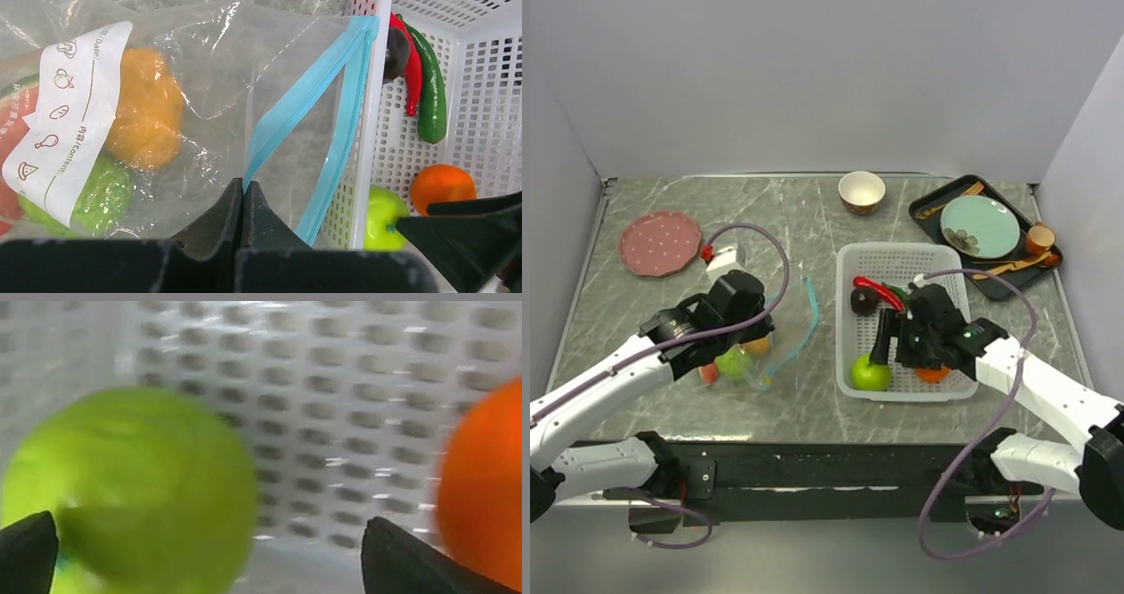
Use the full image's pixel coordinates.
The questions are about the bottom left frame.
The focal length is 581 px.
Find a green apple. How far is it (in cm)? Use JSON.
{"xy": [128, 507], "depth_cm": 15.0}
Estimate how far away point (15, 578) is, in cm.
12.4
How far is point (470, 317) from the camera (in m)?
0.168
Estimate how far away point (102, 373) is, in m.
0.216
